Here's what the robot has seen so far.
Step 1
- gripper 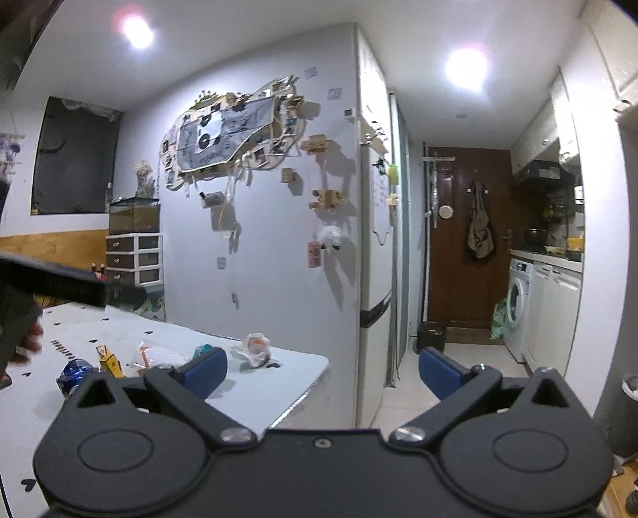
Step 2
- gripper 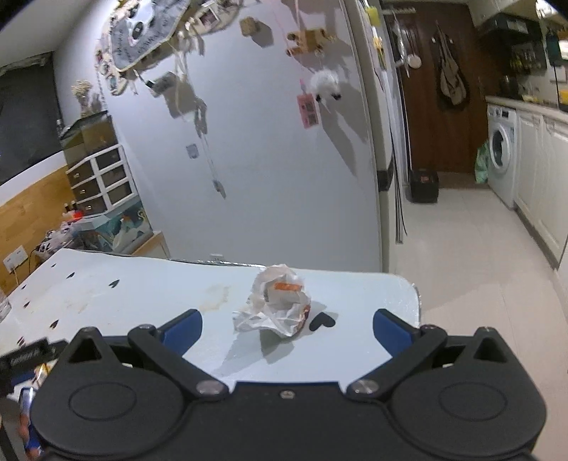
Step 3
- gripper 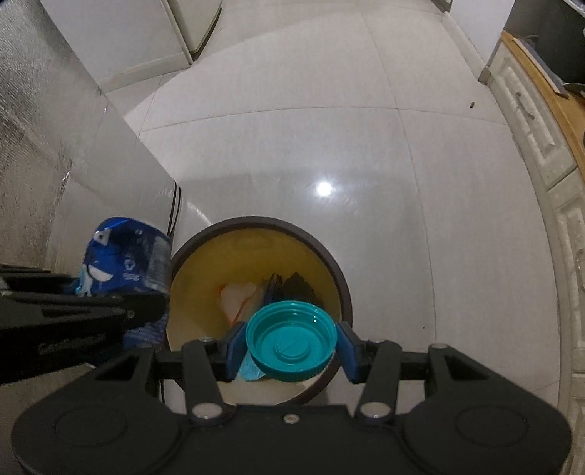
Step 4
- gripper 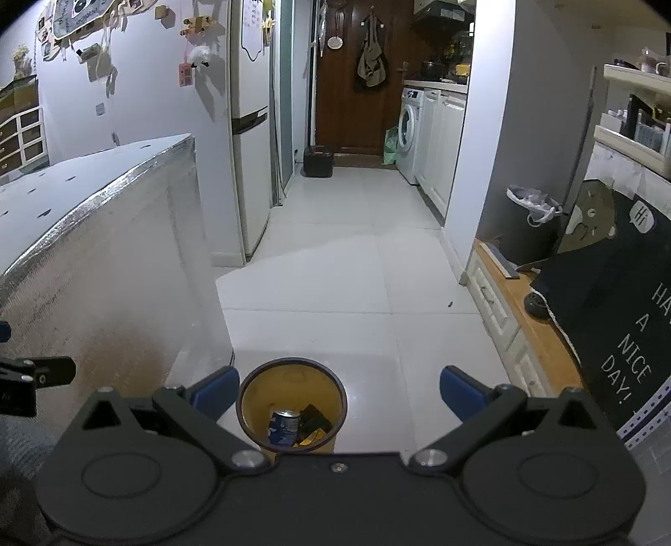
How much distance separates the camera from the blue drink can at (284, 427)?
729 mm.
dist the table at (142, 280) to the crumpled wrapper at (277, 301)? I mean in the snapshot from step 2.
The distance is about 308 mm.
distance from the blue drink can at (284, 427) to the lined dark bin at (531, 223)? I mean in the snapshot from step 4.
1102 mm
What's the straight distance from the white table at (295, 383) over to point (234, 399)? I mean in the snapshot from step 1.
117 mm
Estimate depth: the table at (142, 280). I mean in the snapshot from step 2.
433 mm.
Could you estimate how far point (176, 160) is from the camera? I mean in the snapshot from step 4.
Looks like 541 mm.
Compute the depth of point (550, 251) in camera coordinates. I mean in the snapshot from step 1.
Roughly 1859 mm from the viewpoint.
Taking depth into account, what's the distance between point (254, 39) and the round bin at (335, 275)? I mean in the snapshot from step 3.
Best guess: 1027 mm.
